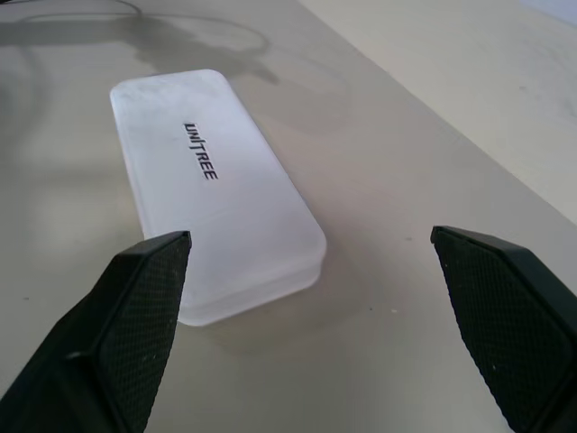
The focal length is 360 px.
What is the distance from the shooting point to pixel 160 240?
3.46 inches

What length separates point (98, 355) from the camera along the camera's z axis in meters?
0.055

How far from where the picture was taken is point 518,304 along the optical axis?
2.59 inches

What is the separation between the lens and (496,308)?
0.072 metres

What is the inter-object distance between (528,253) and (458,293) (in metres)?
0.020

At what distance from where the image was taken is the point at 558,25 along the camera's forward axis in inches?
19.74

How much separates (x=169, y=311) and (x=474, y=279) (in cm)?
7.0

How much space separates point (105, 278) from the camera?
6.8 centimetres

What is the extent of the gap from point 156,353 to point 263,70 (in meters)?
0.316

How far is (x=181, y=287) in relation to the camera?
9.3cm

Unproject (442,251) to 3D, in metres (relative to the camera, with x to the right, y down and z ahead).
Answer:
(0.043, 0.010, 0.097)

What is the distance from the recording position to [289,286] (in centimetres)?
17.5

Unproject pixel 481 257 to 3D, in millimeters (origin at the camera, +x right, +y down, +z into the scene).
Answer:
(44, 9, 78)

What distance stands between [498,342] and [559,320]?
0.015 meters

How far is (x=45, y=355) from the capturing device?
5.5 cm

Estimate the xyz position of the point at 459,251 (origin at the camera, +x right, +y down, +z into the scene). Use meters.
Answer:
(0.044, 0.009, 0.088)
